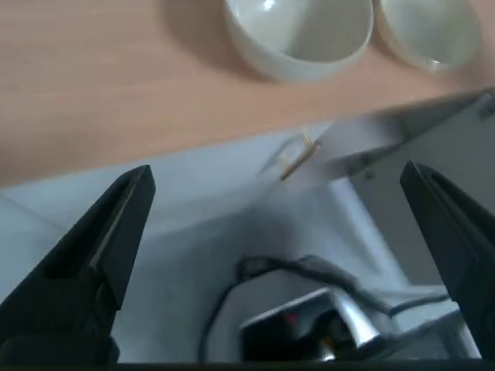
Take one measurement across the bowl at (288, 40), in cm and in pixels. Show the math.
Physical span ≈ 12.8 cm
Edge pixels: (233, 40), (368, 40)
Span in pixels = 368 − 233 = 135 px
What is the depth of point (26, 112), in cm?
26.8
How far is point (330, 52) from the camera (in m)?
0.355
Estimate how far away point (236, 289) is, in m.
1.003
